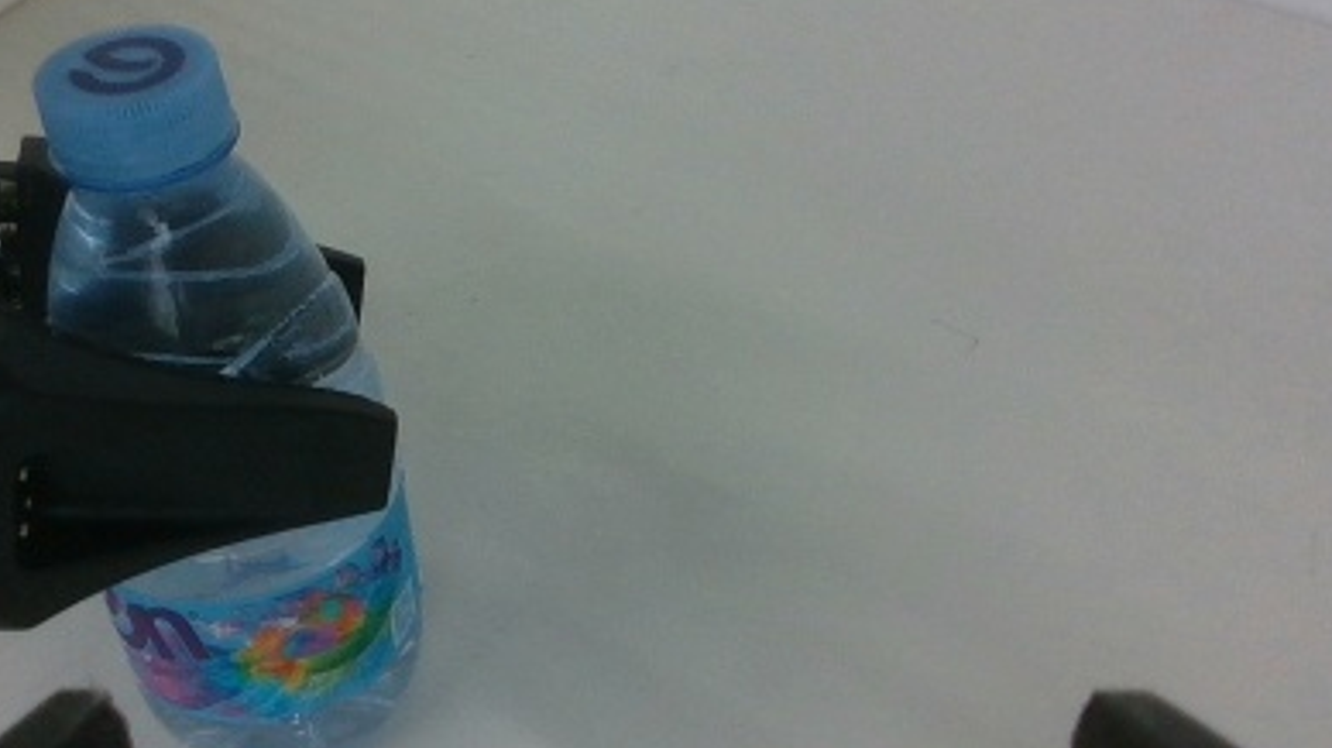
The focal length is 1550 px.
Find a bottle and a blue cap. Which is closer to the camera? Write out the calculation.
Bottle: pixel (269, 626), depth ≈ 31.5 cm
Blue cap: pixel (132, 90), depth ≈ 24.9 cm
Compare the depths: 24.9 < 31.5
Closer: blue cap
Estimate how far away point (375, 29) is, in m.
0.584
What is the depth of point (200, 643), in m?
0.318
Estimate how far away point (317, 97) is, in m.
0.555
